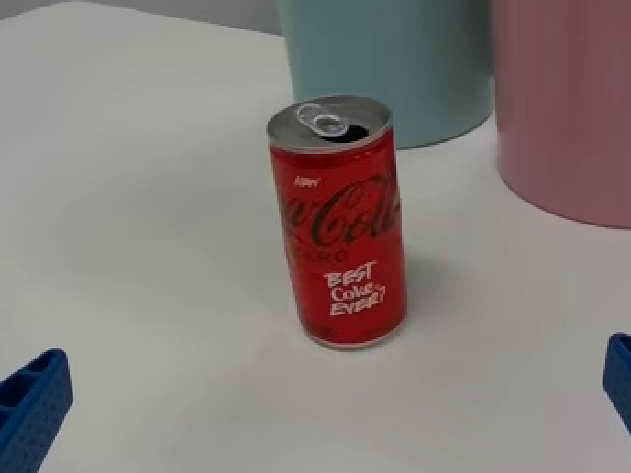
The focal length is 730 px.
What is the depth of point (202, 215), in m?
0.444
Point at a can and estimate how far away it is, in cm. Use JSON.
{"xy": [336, 176], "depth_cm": 28.2}
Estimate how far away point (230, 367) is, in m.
0.324
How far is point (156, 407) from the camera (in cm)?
30.6
